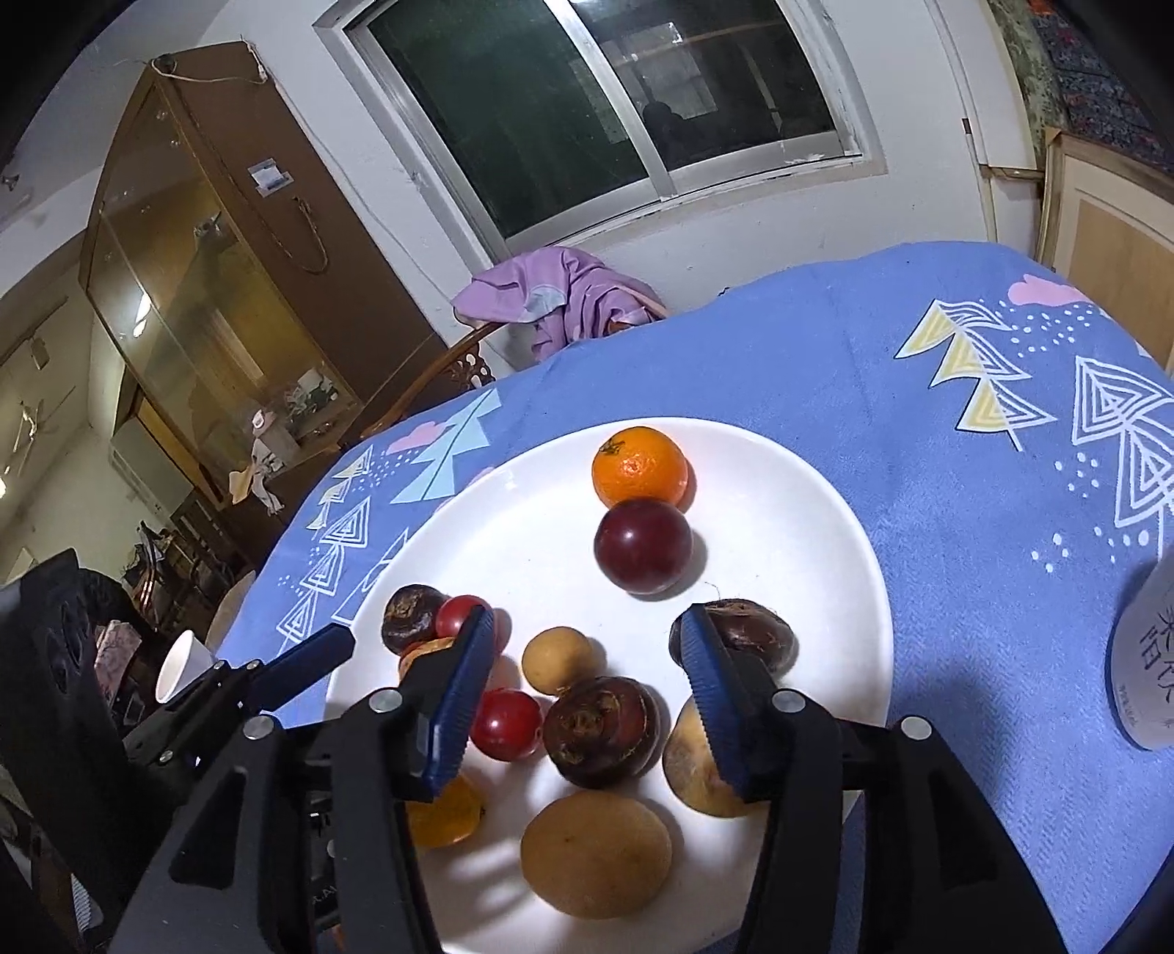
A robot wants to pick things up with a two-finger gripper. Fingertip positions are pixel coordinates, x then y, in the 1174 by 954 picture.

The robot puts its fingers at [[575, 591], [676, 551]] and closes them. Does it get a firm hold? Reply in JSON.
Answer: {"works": false, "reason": "finger_hits_object"}

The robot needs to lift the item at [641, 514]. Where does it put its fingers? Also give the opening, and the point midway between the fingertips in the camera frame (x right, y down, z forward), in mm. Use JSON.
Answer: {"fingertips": [[577, 581], [743, 534]], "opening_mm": 78, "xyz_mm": [28, 26, 191]}

